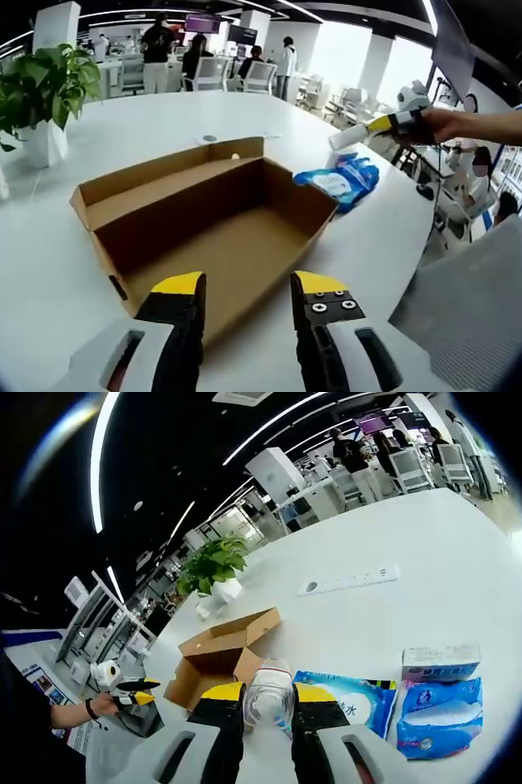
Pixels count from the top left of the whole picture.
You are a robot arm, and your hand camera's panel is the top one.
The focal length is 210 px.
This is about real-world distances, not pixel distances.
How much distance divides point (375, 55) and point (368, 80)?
74.8 cm

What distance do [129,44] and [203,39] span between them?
4067 mm

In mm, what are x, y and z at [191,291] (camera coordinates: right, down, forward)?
(-32, 46, 87)

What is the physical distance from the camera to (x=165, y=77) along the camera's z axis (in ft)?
7.478

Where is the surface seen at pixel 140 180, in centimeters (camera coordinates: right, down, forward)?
(-22.0, -2.6, 33.0)

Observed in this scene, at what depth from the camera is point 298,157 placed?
0.584 metres

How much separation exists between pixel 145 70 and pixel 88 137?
2.419 metres

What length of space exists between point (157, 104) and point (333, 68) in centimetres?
524.6

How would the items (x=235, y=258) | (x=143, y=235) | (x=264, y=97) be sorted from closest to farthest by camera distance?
(x=143, y=235) → (x=235, y=258) → (x=264, y=97)

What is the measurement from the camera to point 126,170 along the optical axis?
0.305 m

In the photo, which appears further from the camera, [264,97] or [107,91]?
[107,91]

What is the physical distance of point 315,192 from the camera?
0.310 m

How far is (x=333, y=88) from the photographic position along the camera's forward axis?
14.999ft

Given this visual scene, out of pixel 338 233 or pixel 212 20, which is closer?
pixel 338 233

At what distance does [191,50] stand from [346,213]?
277.1 cm

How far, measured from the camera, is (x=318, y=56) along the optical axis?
4.480 metres

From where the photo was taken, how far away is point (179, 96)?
0.852 meters

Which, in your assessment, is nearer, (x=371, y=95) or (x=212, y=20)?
(x=212, y=20)

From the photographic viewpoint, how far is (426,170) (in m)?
1.542

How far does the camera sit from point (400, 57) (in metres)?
3.167

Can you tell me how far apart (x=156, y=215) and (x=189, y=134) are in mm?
388

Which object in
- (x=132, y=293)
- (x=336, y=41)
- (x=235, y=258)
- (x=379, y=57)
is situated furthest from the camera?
(x=336, y=41)

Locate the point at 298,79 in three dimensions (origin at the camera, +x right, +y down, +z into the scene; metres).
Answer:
(0.867, -2.546, 3.952)
